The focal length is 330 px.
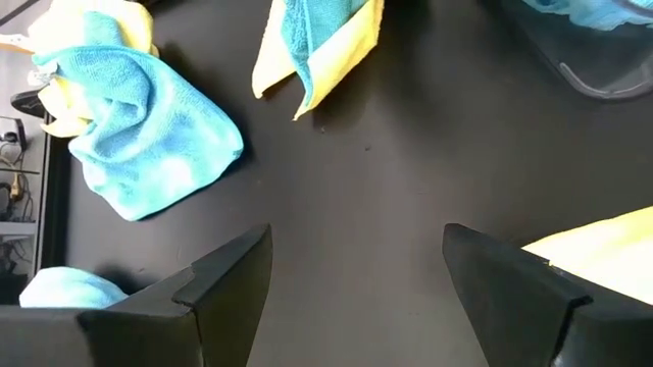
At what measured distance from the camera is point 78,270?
14.22 inches

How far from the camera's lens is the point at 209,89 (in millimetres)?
359

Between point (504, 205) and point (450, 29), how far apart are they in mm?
144

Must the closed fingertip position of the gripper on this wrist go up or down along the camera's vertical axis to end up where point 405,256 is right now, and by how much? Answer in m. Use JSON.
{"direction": "down", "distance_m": 0.033}

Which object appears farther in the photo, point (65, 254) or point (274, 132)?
point (65, 254)

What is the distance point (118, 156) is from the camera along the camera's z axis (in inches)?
12.73

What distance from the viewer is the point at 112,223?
39.4 cm

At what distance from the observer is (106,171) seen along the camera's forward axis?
1.162ft

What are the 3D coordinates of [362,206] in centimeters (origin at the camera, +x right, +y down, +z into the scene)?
(2.7, 1.5, 26.6)

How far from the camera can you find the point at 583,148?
21.0 centimetres

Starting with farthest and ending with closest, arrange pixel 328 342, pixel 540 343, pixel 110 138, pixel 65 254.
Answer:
pixel 65 254
pixel 110 138
pixel 328 342
pixel 540 343

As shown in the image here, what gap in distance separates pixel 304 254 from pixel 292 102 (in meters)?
0.14

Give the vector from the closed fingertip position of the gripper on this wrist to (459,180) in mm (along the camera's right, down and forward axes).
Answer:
(84, -24, 129)

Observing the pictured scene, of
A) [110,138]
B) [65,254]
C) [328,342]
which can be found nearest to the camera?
[328,342]

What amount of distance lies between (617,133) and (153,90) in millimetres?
370

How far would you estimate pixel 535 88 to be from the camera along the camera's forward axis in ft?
0.74

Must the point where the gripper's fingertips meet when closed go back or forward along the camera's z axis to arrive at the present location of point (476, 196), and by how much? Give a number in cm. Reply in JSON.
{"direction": "forward", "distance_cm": 12.3}

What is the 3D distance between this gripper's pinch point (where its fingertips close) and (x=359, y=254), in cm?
15.6

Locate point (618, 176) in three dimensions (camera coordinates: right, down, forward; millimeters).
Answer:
(178, -6, 200)

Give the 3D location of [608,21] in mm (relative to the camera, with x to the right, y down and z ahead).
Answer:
(154, -91, 180)

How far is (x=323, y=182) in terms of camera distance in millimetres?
284

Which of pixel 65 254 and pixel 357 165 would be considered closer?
pixel 357 165

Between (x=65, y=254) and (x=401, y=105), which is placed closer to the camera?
(x=401, y=105)

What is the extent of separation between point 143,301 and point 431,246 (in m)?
0.21

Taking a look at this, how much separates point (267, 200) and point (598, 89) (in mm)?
260

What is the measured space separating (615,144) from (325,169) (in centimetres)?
19.9

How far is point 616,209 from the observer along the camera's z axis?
198mm
